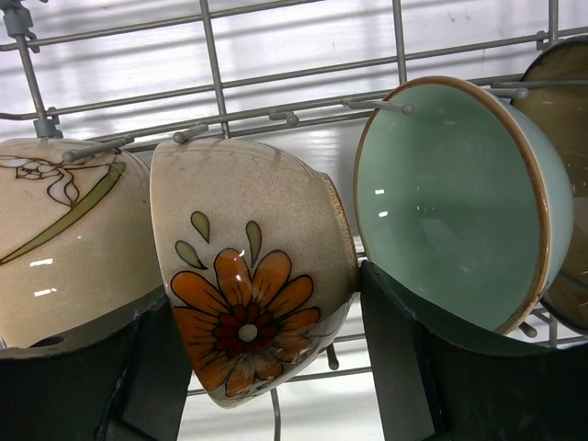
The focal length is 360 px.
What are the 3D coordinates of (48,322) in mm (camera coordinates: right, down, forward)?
(-96, 39, 139)

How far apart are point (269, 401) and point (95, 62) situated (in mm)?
275

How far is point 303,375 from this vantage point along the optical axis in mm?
281

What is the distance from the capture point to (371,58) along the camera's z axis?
9.54 inches

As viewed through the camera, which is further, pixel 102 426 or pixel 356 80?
pixel 356 80

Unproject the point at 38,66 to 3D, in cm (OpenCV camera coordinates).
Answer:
(-16.9, -10.3, 23.5)

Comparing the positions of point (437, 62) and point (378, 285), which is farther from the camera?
point (437, 62)

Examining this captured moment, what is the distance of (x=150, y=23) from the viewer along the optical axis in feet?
0.744

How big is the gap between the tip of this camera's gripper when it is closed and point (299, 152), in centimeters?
12.4

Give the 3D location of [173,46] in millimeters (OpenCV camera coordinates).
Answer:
(-80, -116, 236)

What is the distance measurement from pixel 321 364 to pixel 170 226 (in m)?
0.211

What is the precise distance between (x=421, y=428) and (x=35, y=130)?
265 mm

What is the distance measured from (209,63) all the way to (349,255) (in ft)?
0.586

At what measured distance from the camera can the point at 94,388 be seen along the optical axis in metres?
0.065

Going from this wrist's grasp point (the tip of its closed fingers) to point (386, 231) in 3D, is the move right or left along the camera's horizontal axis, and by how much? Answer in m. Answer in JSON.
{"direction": "right", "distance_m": 0.057}

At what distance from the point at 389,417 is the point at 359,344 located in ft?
0.592

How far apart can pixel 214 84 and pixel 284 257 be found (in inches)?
6.32

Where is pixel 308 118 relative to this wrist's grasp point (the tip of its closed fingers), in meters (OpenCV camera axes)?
(0.014, -0.091, 0.100)

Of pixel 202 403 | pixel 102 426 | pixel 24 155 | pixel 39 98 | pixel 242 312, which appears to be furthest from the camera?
pixel 202 403

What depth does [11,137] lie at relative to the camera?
0.787ft

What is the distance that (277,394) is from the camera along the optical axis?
0.931 ft

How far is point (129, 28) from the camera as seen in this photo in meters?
0.227

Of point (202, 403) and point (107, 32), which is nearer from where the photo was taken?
point (107, 32)

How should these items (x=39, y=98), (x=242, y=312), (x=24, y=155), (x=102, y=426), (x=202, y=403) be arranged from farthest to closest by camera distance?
(x=202, y=403) > (x=39, y=98) > (x=24, y=155) > (x=242, y=312) > (x=102, y=426)

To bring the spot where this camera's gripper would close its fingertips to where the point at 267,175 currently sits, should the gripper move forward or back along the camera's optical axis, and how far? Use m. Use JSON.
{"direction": "back", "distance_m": 0.021}

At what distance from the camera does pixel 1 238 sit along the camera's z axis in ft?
0.445

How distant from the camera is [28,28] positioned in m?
0.217
